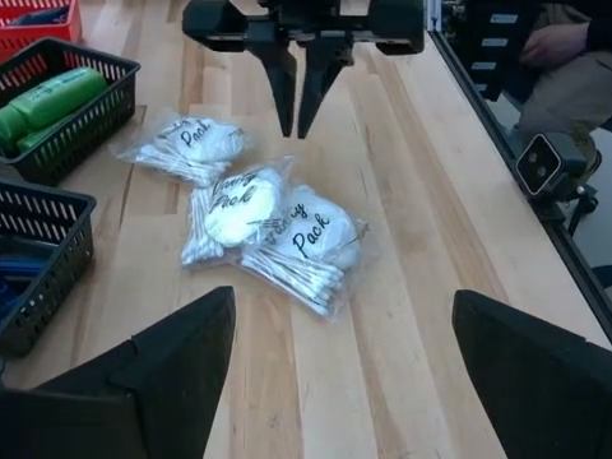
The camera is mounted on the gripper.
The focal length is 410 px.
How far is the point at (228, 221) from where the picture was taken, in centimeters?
30.2
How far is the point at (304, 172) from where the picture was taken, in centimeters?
38.6
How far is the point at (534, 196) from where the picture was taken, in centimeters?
37.0
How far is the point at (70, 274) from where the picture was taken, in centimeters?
28.0
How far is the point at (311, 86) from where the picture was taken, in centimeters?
32.3
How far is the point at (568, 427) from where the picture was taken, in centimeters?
6.6
